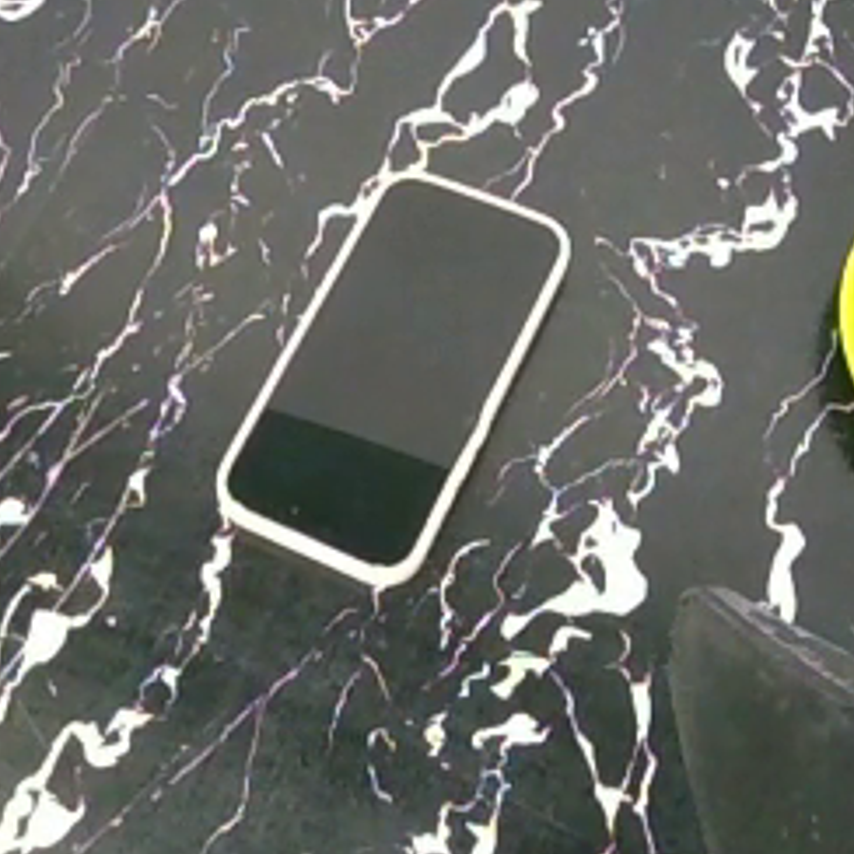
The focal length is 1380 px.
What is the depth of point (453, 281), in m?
0.494
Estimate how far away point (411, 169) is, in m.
0.527
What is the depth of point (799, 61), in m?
0.532
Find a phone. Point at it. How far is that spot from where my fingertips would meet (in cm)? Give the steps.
Where the fingertips would meet: pixel (270, 614), depth ≈ 14.9 cm
Phone: pixel (369, 418), depth ≈ 47.4 cm
Ahead = object depth − fingertip depth = 47.4 − 14.9 = 32.5 cm
Right of the fingertips ≈ 3.0 cm
Down from the fingertips ≈ -2.5 cm
Total distance = √(ahead² + right² + down²) = √(32.5² + 3.0² + (-2.5)²) = 32.7 cm
